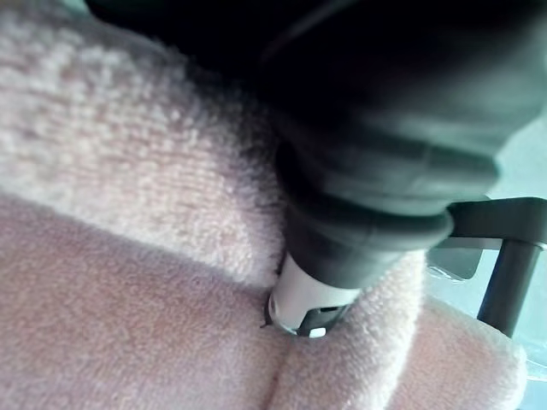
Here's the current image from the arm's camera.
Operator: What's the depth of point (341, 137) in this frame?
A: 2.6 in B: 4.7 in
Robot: A
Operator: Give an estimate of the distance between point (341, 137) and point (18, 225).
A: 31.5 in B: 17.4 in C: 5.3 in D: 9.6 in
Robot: C
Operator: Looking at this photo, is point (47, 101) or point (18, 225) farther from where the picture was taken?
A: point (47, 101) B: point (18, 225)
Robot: B
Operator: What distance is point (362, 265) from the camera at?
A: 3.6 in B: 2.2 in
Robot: A
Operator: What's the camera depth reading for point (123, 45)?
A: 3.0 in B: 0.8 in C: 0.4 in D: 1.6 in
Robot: A
